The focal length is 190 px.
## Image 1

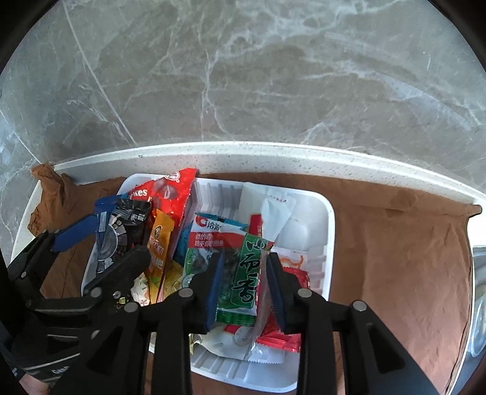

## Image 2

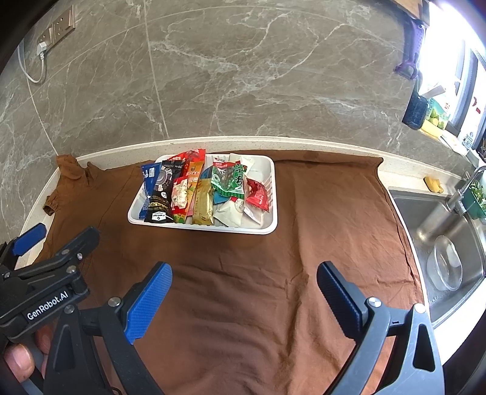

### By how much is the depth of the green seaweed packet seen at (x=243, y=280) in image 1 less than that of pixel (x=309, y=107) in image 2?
0.210 m

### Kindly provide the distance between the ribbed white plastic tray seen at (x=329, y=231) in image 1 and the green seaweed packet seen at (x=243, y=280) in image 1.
Approx. 0.094 m

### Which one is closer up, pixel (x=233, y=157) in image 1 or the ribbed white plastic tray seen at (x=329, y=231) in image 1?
The ribbed white plastic tray seen at (x=329, y=231) in image 1

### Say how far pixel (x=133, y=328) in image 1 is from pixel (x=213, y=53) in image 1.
Approx. 0.175 m

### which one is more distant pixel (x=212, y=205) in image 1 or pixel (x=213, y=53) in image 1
Pixel (x=212, y=205) in image 1

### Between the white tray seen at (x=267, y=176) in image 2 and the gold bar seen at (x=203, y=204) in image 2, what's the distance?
Approx. 0.152 m

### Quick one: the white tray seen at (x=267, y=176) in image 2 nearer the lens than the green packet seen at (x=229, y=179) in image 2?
No

